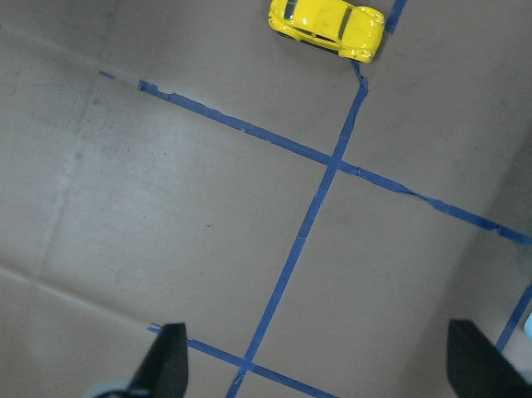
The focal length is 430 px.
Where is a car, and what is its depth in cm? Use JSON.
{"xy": [309, 16], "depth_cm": 37.5}
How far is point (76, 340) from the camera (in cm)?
47.3
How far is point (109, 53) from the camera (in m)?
0.423
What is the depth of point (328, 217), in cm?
43.8
